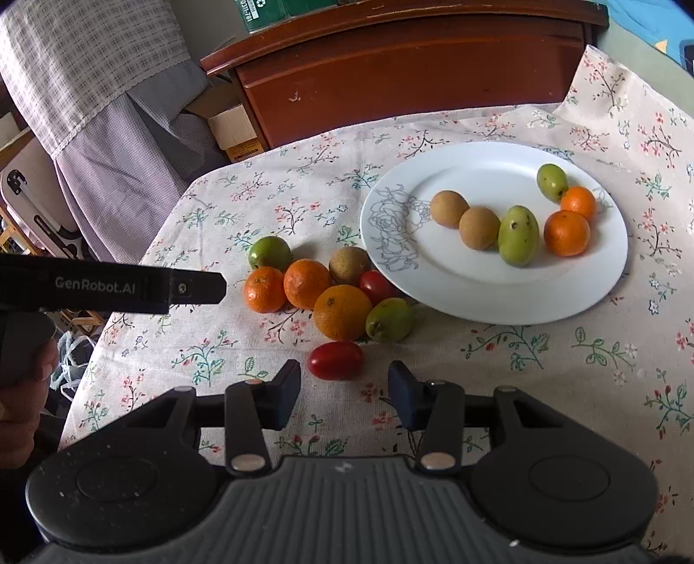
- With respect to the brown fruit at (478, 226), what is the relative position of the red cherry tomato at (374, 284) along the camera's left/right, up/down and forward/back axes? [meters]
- Left by 0.066 m, down by 0.037 m, forward by 0.007 m.
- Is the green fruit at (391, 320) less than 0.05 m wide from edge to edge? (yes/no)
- Yes.
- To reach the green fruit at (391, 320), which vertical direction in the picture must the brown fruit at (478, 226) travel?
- Down.
